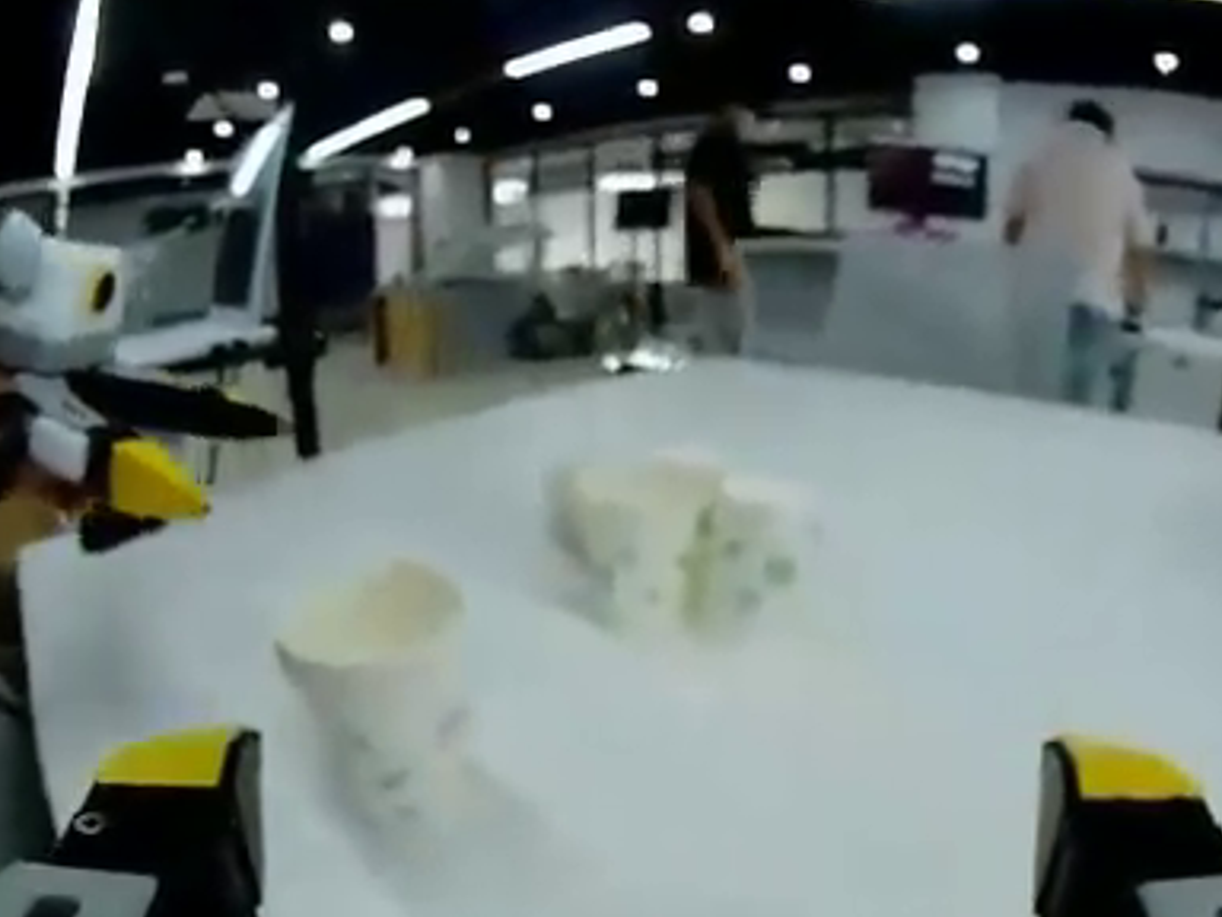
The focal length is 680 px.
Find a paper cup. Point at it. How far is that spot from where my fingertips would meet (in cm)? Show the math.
Where the fingertips would meet: pixel (697, 721), depth ≈ 12.8 cm
Paper cup: pixel (758, 539), depth ≈ 34.0 cm
Forward = object depth − fingertip depth = 34.0 − 12.8 = 21.2 cm
Right of the fingertips ≈ 4.9 cm
Down from the fingertips ≈ -0.8 cm
Straight-line distance = √(forward² + right² + down²) = √(21.2² + 4.9² + (-0.8)²) = 21.8 cm
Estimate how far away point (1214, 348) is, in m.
1.99
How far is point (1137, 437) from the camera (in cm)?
75.0
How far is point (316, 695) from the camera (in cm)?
19.0
